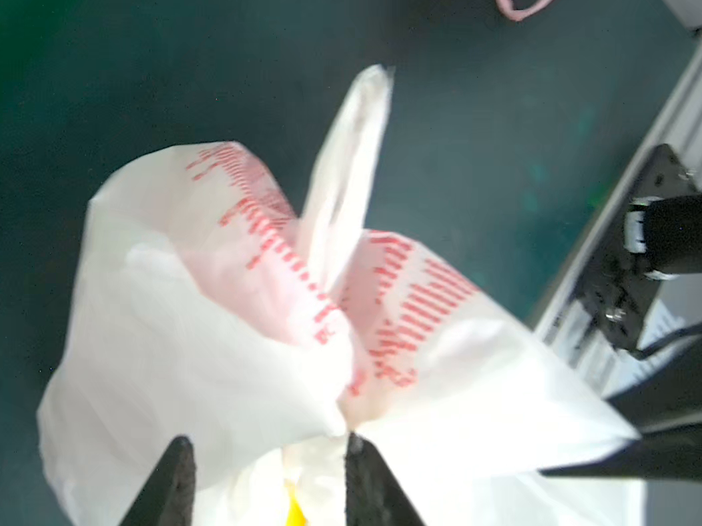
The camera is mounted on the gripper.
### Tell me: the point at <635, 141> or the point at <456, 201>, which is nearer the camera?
the point at <456, 201>

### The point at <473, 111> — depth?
approximately 37.5 cm

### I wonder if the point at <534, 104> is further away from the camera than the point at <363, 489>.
yep

